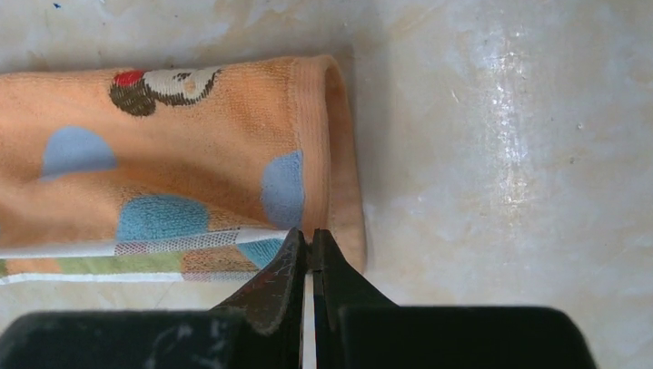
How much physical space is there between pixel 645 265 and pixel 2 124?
33.2 cm

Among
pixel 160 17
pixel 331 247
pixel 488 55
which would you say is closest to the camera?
pixel 331 247

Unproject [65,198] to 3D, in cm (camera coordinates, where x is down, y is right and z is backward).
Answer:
(0.7, -14.3, -21.2)

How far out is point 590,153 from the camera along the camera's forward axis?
164 millimetres

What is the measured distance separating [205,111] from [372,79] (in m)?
0.078

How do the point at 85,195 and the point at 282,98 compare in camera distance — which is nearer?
the point at 282,98

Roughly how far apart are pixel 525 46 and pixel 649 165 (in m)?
0.072

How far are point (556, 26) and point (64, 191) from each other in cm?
24.9

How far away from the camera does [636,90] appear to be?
0.153 metres

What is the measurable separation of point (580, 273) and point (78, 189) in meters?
0.256

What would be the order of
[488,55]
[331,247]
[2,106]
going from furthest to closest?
[2,106] > [488,55] > [331,247]

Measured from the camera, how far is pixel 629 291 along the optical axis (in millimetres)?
180

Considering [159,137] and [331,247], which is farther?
[159,137]

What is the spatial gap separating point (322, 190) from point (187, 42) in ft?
0.313

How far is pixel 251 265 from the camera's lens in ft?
0.607

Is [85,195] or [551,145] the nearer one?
[551,145]

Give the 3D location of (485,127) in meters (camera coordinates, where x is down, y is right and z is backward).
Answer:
(-0.025, 0.069, -0.170)

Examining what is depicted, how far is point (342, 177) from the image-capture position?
184mm

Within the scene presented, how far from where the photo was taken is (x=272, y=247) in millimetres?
172

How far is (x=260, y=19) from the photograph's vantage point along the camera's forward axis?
0.173 m

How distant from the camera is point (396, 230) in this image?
0.194 m

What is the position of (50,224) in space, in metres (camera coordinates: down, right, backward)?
(0.023, -0.159, -0.223)

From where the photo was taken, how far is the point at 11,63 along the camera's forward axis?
0.206 meters
